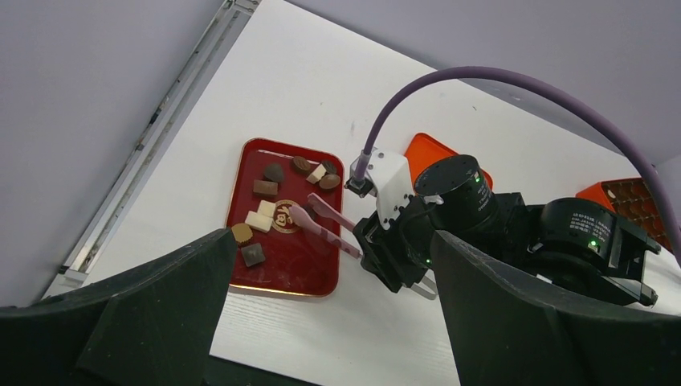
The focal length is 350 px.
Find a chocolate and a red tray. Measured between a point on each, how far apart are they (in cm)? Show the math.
Chocolate: pixel (266, 188), depth ≈ 52.4 cm
Red tray: pixel (299, 268), depth ≈ 50.3 cm
Offset in the image plane ≈ 12.8 cm
Depth offset = 52.4 - 50.3 = 2.1 cm
Straight-line distance = √(offset in the image plane² + depth offset²) = √(12.8² + 2.1²) = 13.0 cm
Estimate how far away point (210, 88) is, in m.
0.60
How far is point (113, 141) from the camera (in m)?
0.49
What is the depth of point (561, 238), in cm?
25.2
